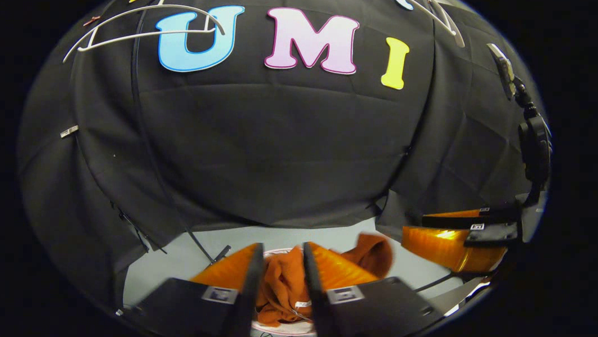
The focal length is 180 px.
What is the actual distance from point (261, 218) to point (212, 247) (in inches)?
12.48

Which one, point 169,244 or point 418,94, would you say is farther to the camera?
point 169,244

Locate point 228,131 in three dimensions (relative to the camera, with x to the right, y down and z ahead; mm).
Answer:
(-245, -144, 574)

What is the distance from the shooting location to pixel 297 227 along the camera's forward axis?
86.2cm

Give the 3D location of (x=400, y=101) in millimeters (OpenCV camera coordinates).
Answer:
(482, -341, 684)

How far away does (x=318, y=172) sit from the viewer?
76.9 centimetres

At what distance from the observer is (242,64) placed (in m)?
0.45

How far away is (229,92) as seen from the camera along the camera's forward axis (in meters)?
0.49

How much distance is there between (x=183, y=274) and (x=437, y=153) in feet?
5.44

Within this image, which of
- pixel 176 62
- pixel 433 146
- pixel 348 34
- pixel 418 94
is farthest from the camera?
pixel 433 146

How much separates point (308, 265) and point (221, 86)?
577 mm

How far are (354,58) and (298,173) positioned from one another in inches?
22.71

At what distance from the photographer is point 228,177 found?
0.69 metres

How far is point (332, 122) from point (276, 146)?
234 mm

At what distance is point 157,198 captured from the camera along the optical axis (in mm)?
702

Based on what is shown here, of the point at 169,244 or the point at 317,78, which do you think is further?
the point at 169,244

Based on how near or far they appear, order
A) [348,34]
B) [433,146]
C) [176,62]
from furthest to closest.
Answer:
[433,146] > [348,34] > [176,62]

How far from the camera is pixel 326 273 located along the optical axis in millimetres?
85

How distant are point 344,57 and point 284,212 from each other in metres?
0.82

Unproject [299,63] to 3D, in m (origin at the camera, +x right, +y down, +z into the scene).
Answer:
(0.009, -0.382, 0.488)

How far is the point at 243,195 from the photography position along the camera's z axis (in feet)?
2.51

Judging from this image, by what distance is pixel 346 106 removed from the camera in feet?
2.03
